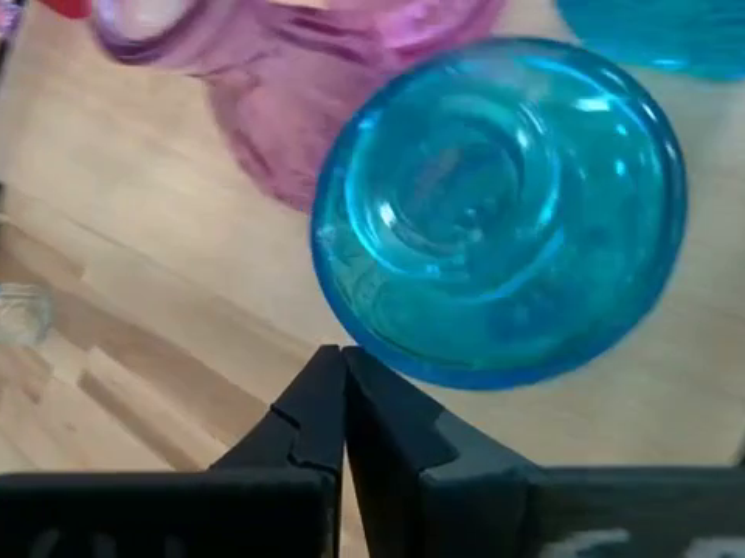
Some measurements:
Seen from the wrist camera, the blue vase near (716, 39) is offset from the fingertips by 100 mm to the right.
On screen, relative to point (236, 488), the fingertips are higher.
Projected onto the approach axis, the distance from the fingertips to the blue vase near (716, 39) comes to 51 mm.
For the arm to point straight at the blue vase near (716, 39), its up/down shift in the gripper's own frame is 69 mm up.
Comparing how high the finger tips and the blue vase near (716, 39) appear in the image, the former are lower.
